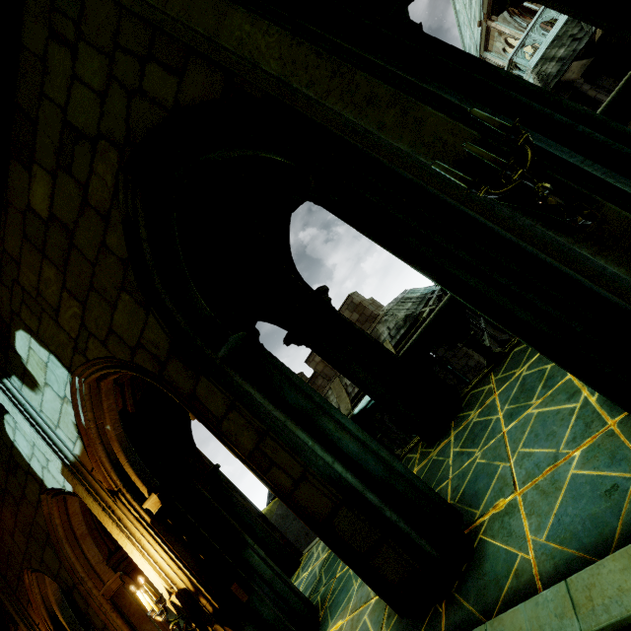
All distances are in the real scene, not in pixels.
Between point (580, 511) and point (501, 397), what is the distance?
2353mm

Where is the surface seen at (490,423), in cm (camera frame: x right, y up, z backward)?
(228, -141, -412)

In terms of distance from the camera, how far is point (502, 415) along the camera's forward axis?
3.98 meters

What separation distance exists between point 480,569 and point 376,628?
1.53m

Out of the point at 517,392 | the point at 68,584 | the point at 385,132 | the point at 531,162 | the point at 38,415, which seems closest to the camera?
the point at 531,162

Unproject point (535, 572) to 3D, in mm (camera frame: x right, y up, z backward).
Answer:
(1472, -1716, -2107)

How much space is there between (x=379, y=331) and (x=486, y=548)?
1341cm

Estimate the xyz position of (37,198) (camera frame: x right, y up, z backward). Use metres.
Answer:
(-3.41, 1.43, -3.87)

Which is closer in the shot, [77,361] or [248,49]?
[248,49]

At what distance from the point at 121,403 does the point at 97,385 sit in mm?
551

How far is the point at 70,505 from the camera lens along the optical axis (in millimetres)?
5859

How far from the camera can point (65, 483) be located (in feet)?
16.9

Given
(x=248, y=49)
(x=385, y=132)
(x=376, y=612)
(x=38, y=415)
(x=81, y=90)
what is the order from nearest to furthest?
1. (x=385, y=132)
2. (x=248, y=49)
3. (x=81, y=90)
4. (x=376, y=612)
5. (x=38, y=415)

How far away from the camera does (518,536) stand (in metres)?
2.44

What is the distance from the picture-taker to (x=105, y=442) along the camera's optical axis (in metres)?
4.71

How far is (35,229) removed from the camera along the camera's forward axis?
403 cm

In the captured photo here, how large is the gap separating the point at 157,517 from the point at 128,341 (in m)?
2.73

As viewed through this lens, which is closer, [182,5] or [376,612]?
[182,5]

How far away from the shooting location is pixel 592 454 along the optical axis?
2.37 m

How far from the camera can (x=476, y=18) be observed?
17172mm

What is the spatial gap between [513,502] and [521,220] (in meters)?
2.42

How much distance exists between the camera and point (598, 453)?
2.32 m

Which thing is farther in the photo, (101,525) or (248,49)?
(101,525)
